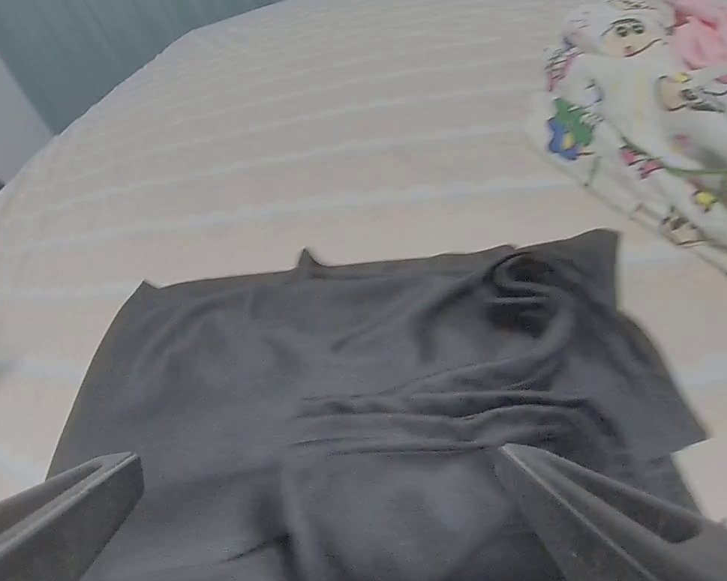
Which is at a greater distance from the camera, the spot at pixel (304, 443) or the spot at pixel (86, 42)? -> The more distant is the spot at pixel (86, 42).
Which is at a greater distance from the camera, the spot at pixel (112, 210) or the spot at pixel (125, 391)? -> The more distant is the spot at pixel (112, 210).
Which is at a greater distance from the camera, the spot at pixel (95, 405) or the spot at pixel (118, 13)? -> The more distant is the spot at pixel (118, 13).
